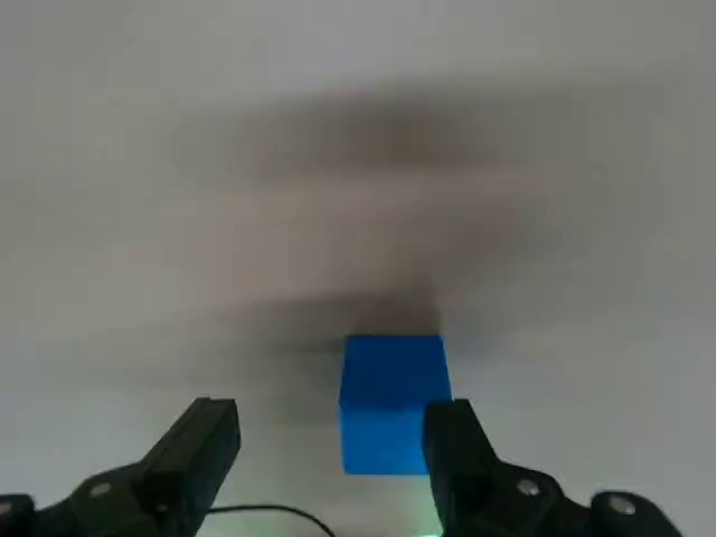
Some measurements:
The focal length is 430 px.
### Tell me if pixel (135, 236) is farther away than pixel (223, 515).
no

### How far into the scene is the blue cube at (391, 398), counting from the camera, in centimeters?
18.4

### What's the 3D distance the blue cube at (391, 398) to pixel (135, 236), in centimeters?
13.8

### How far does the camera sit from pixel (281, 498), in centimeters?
30.0

